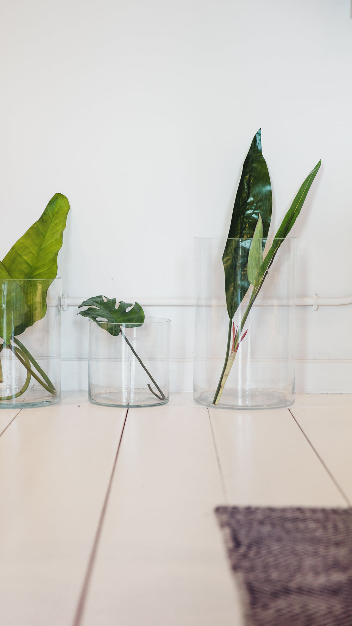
Question: Across, is the clear glass cylinder vase located at (250, 332) bigger than 8 cm? Return a boolean.
Answer: true

Question: What's your best estimate of how long the clear glass cylinder vase located at (250, 332) is? In cm, please.
Answer: approx. 30.2 cm

Question: How far do you reckon the green plant stem located at (236, 342) is from the clear glass cylinder vase located at (250, 332)? In cm, please.
Answer: approx. 3.0 cm

Question: What is the length of the green plant stem located at (236, 342) at its widest or tallest, whichever is longer? In cm, please.
Answer: approx. 27.8 cm

